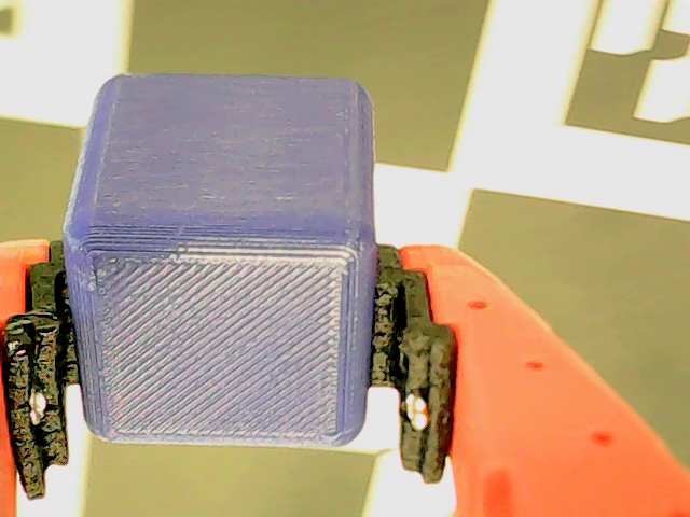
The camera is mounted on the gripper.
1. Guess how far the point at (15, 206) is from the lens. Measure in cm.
29.4cm.
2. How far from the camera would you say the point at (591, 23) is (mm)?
270mm.
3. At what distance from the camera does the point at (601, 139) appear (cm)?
28.7cm.
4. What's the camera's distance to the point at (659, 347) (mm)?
324mm.
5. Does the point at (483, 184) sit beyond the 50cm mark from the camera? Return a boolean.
False
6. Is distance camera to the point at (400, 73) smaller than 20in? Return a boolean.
True
